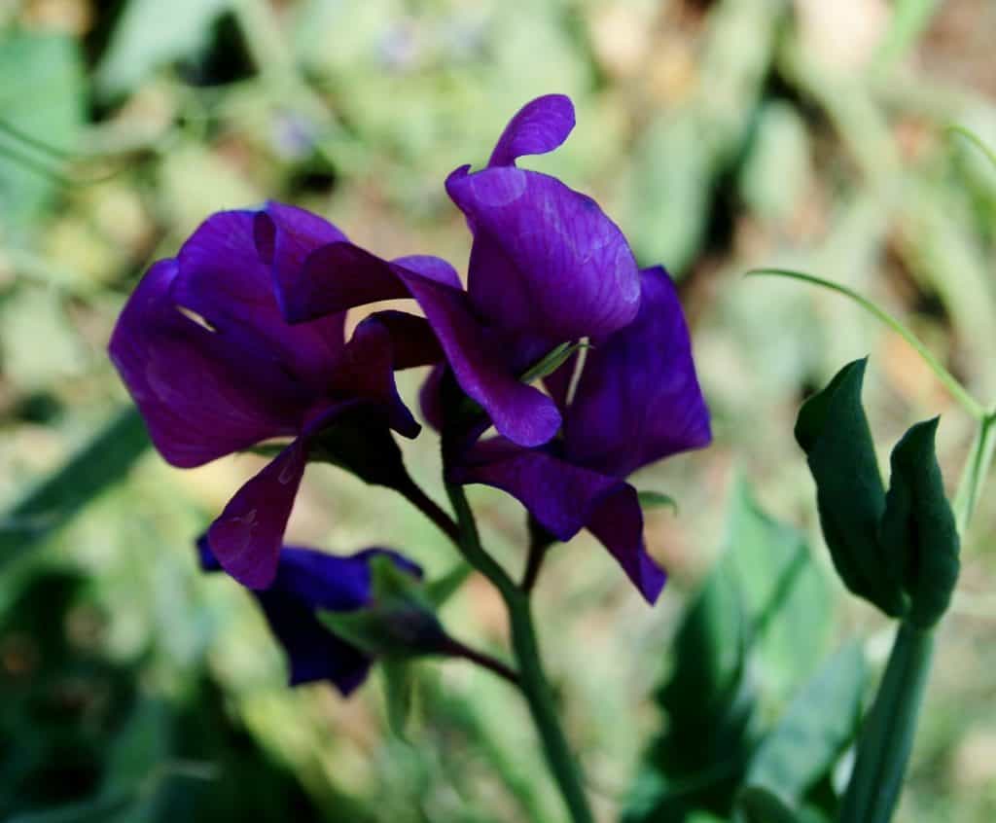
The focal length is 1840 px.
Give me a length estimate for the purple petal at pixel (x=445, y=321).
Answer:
approximately 0.034 m
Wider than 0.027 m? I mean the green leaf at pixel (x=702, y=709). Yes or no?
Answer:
no
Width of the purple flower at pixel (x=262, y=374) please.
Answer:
approximately 0.040 m
